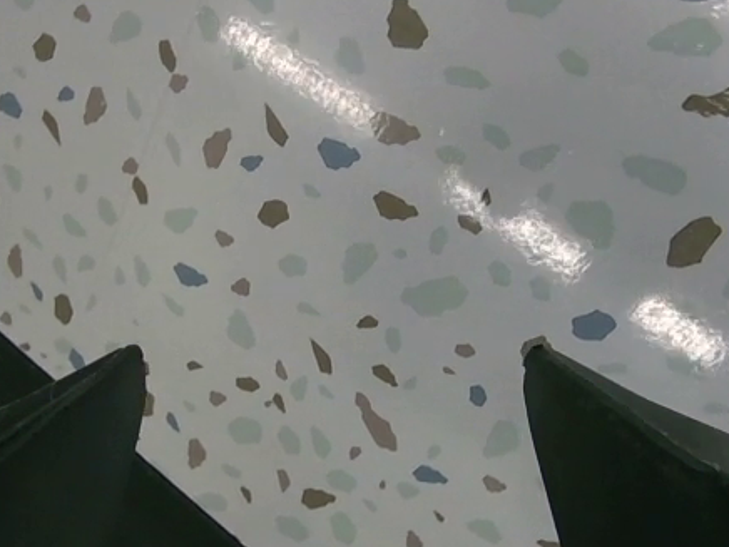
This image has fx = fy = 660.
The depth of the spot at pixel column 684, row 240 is 23 centimeters.
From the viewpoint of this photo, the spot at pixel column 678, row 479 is 8 centimeters away.
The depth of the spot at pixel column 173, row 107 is 30 centimeters.
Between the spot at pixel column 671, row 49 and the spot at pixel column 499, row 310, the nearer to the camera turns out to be the spot at pixel column 671, row 49.
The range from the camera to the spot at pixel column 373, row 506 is 32 centimeters.
